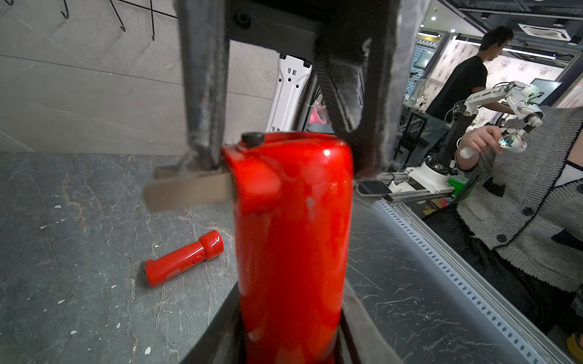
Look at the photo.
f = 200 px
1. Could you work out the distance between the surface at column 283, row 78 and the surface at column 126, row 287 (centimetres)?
41.6 cm
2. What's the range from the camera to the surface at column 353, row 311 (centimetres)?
7.5 cm
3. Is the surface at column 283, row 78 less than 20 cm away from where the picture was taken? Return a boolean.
False
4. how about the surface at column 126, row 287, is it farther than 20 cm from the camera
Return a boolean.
True
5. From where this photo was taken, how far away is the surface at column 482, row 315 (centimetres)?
44.9 cm
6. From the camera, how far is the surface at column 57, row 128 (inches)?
21.0 in
